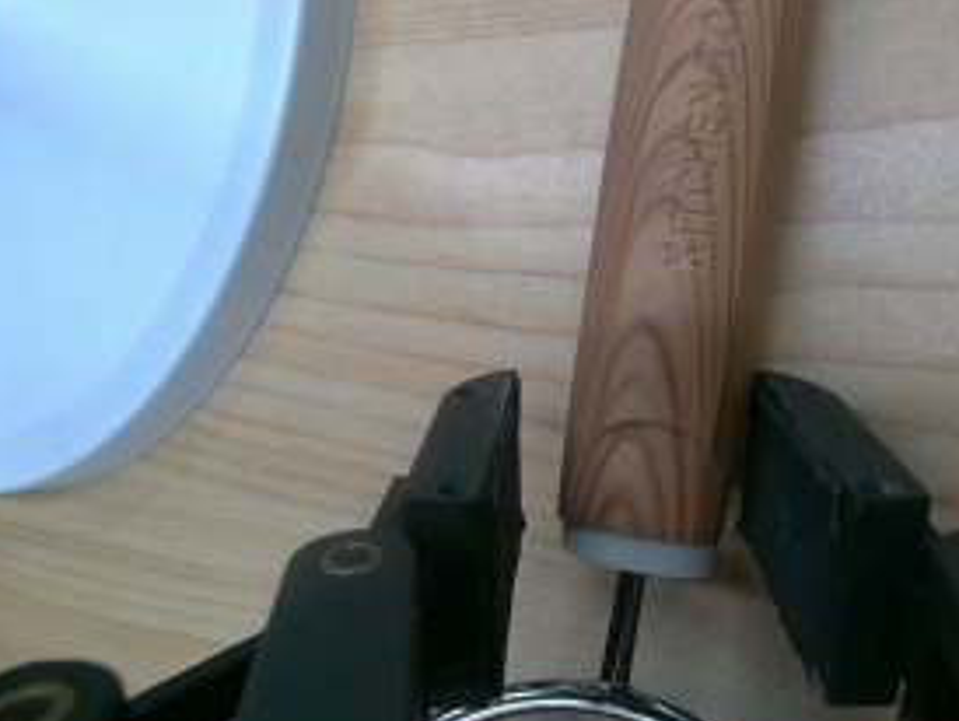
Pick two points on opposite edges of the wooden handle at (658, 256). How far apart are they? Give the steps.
Actual size ~ 1.9 cm
Edge pixels: (592, 246), (762, 272)
Size in the image = sqrt((762 - 592)**2 + (272 - 246)**2) = 172 px
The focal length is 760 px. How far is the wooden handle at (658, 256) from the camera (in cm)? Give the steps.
Distance from the camera = focal length * actual size / size in the image = 760 * 1.9 / 172 = 8.4 cm
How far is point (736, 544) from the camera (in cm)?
11.4
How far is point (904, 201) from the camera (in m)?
0.103
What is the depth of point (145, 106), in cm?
14.3
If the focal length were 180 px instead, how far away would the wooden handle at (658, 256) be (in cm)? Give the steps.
Distance from the camera = focal length * actual size / size in the image = 180 * 1.9 / 172 = 2.0 cm
